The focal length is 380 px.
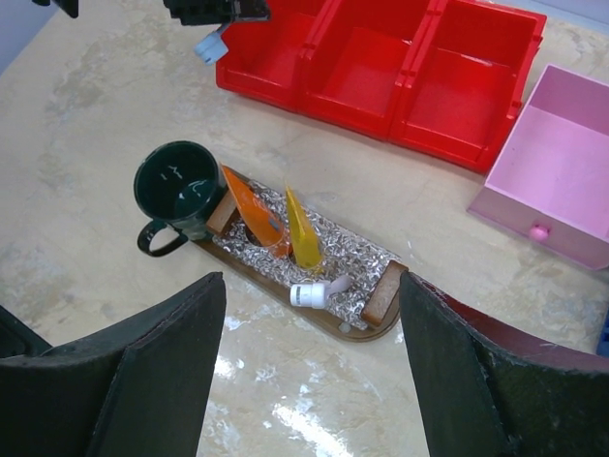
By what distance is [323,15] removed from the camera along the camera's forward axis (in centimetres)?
46.2

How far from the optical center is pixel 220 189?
38.1 cm

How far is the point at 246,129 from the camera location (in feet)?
1.711

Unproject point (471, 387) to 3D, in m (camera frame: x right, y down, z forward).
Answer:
(0.035, 0.033, 0.078)

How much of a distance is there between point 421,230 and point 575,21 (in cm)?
37.5

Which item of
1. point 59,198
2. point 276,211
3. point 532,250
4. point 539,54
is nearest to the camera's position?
point 276,211

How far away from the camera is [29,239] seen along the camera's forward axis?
518 millimetres

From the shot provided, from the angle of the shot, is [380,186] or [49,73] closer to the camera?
[380,186]

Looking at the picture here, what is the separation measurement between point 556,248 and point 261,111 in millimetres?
400

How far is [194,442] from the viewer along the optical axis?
109 mm

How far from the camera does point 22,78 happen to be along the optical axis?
608mm

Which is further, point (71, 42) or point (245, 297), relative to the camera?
point (71, 42)

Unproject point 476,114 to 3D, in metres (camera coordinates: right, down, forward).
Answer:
(0.219, -0.145, 0.478)

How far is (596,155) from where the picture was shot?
17.26 inches

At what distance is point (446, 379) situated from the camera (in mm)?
93

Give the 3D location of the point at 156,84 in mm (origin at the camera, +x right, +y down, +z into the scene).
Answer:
(-218, -212, 566)

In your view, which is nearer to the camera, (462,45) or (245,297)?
(245,297)

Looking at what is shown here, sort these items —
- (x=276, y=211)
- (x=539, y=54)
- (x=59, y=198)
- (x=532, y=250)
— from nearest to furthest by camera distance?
(x=276, y=211) → (x=532, y=250) → (x=539, y=54) → (x=59, y=198)

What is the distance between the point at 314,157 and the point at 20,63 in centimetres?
51.1

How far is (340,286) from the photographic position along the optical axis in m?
0.336

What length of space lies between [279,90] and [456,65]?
240 mm

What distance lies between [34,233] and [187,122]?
0.256 metres

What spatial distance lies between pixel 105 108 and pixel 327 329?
1.498 feet
